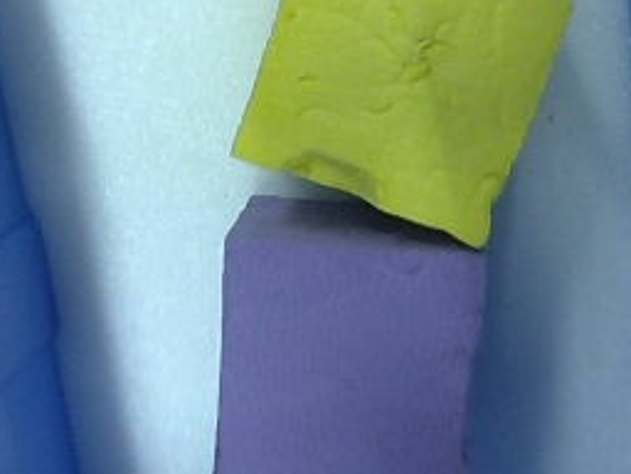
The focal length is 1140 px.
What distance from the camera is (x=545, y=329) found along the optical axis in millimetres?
321

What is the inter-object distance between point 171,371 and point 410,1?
0.127 metres

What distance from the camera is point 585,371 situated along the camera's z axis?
323 millimetres

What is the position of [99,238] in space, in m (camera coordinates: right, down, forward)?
(-0.059, 0.000, 0.319)

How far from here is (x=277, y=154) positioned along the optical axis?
27.2 cm

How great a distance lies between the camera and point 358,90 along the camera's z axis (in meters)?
0.265

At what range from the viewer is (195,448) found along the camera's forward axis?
326 millimetres

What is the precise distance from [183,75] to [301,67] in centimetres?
5.8

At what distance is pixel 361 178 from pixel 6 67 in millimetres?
111

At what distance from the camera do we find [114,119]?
1.031 feet

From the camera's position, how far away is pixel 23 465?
0.975 ft

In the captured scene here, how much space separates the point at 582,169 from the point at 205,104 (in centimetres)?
10.6

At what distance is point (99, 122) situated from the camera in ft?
1.032

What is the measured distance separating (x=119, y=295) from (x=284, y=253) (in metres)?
0.068

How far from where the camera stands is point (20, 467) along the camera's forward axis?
11.63 inches

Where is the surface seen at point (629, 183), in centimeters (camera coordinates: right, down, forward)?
(8.7, -1.5, 31.2)

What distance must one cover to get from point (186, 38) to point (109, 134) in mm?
34

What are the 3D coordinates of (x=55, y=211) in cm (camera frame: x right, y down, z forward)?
(-7.1, -0.7, 32.0)
